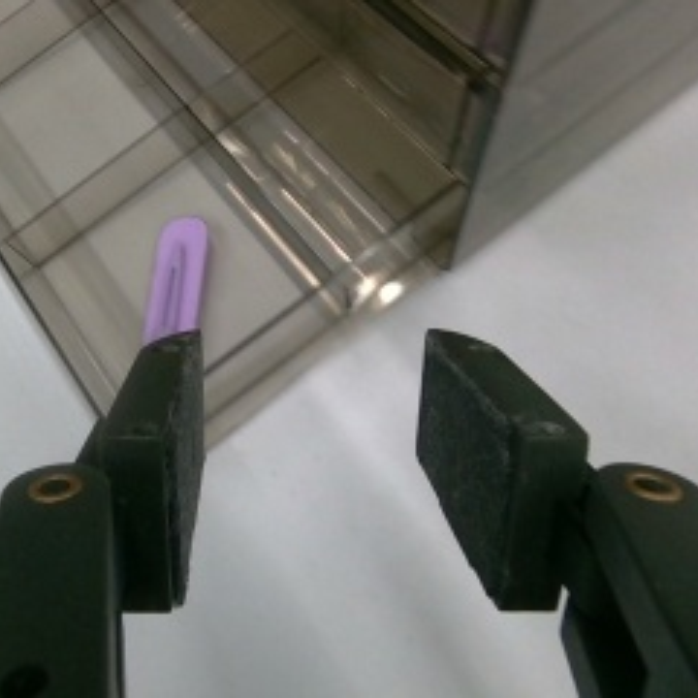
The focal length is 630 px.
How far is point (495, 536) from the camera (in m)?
0.076
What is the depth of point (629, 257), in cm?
16.5
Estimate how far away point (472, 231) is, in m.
0.155
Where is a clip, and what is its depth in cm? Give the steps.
Location: (175, 274)
Edge pixels: (153, 277), (205, 284)
Span in the image = sqrt((205 - 153)**2 + (284 - 277)**2) = 52 px
True span ~ 1.6 cm
Depth = focal length * true span / span in the image = 630 * 1.6 / 52 = 19.4 cm
